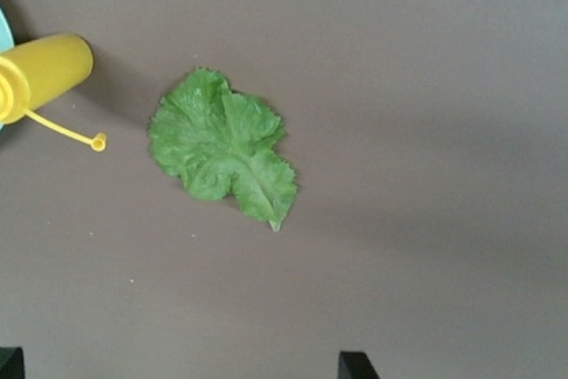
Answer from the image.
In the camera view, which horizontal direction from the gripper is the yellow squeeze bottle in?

left

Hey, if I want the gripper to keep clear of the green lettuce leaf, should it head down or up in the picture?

down

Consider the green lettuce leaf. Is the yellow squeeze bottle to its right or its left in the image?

left

